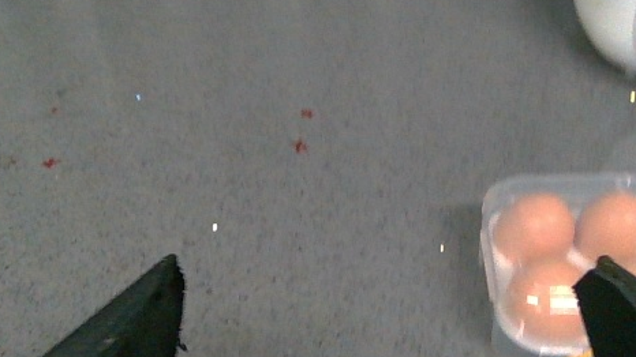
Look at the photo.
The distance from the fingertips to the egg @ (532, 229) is 20.8 centimetres.
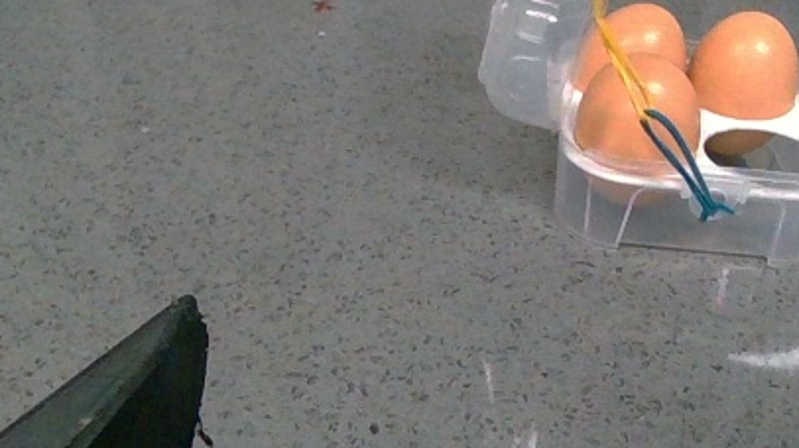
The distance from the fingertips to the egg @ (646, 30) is 20.4 centimetres.
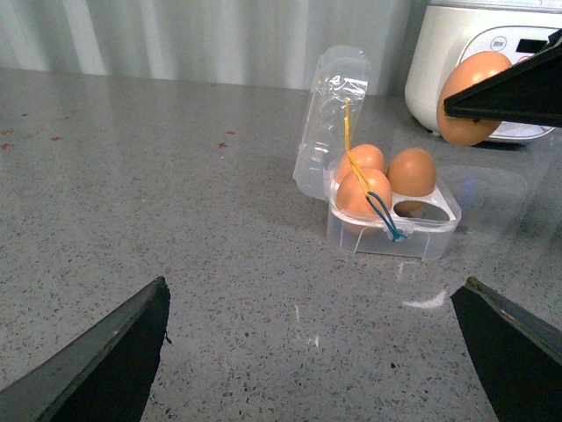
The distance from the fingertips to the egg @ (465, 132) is 16.2 centimetres.
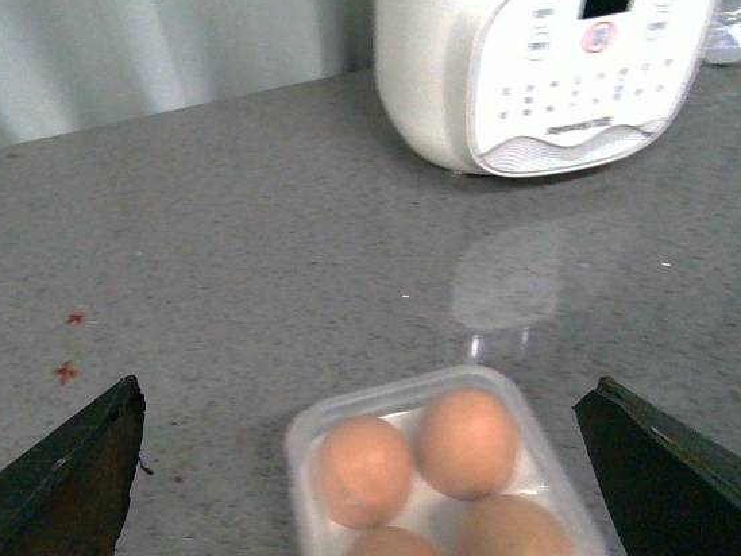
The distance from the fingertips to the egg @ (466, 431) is 11.8 centimetres.
